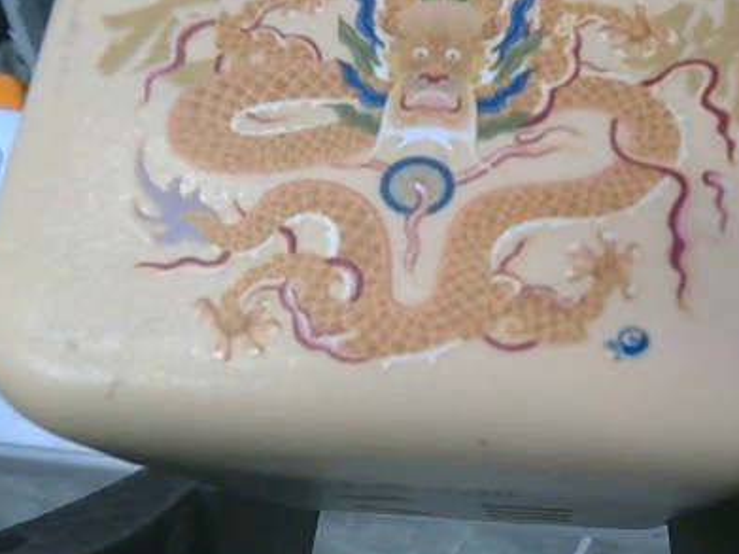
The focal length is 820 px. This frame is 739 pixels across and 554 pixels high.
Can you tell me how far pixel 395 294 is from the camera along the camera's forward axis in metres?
0.07

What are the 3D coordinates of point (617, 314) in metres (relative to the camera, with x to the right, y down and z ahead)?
(0.019, 0.003, 0.062)

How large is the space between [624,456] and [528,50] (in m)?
0.04

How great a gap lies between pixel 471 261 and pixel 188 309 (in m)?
0.02

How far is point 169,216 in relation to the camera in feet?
0.24

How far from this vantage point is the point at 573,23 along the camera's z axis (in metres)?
0.07

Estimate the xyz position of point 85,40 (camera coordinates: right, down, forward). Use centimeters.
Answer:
(-2.4, -2.1, 7.9)

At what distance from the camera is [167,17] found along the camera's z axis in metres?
0.08

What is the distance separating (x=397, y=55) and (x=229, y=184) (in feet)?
0.06

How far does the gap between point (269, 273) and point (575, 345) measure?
2.5 cm

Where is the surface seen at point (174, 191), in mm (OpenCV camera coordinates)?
(-16, -7, 73)

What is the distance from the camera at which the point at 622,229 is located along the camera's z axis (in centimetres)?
6.4

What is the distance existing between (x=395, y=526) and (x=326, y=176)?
209 millimetres

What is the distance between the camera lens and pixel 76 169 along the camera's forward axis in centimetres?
7.5

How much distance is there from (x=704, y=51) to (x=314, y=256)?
3.7 cm

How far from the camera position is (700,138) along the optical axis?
6.4cm

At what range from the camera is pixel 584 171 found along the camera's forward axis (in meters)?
0.07

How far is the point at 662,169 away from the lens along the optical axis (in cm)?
6.4
